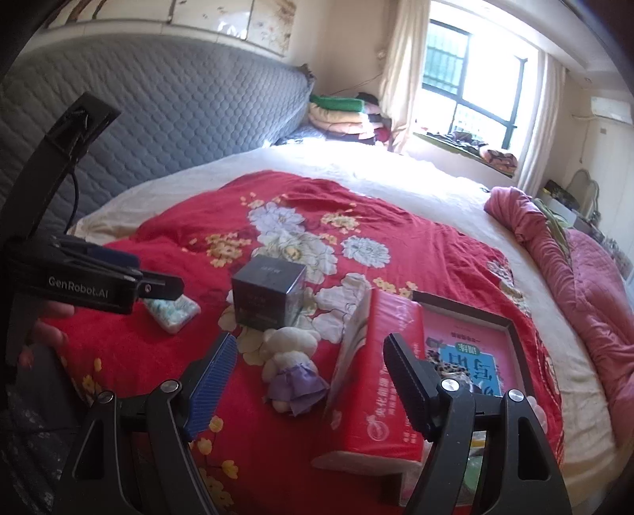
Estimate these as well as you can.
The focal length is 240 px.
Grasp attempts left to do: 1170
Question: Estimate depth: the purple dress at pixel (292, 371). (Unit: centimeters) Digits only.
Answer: 23.0

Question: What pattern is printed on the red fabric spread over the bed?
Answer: The red fabric bears a floral pattern with white and yellow flowers.

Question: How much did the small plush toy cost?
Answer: The photo cannot show its price.

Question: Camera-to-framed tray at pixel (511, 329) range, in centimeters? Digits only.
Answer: 32.3

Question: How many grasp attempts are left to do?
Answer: There are 1170 grasp attempts left to do.

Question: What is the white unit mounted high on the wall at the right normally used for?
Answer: It appears to be an air conditioner, which is normally used to cool a room.

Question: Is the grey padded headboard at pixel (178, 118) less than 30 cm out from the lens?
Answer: no

